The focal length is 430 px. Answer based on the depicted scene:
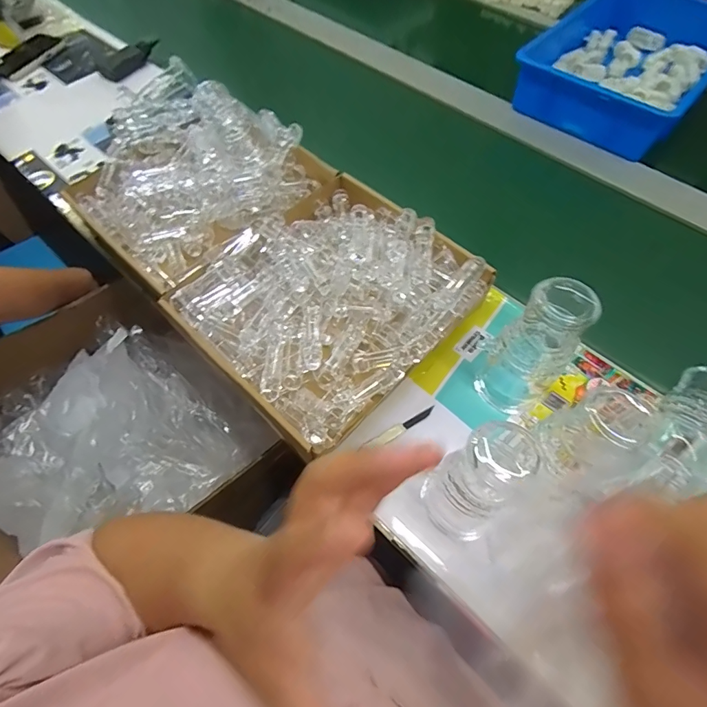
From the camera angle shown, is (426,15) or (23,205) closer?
(23,205)

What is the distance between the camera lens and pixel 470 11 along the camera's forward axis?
1.23 meters

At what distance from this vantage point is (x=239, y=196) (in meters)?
0.60

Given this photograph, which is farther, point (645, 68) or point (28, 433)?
point (645, 68)

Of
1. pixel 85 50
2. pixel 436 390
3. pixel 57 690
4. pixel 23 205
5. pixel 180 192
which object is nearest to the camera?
pixel 57 690

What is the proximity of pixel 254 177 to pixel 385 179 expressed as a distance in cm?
112.7

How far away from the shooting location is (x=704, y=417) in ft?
1.45

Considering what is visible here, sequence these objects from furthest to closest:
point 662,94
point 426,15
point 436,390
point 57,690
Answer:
point 426,15 > point 662,94 > point 436,390 > point 57,690

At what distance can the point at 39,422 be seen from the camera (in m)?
0.61

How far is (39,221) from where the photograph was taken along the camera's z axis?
1081mm

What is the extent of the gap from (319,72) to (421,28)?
0.34 metres

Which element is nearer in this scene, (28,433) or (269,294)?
(269,294)

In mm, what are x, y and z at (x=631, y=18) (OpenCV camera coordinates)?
(578, -695, 899)

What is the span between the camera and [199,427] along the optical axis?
0.66 metres

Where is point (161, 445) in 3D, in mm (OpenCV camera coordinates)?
(-286, 137, 645)

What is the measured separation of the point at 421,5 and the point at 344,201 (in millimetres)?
1049

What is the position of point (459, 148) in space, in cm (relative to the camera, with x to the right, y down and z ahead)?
(34.5, -66.7, 140.5)

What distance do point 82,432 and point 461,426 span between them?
0.54 m

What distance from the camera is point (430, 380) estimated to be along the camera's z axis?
20.66 inches

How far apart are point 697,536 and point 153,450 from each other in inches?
26.26

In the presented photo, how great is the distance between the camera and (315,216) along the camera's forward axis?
617 millimetres

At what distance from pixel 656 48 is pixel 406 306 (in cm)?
88.4

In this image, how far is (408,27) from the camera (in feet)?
4.44
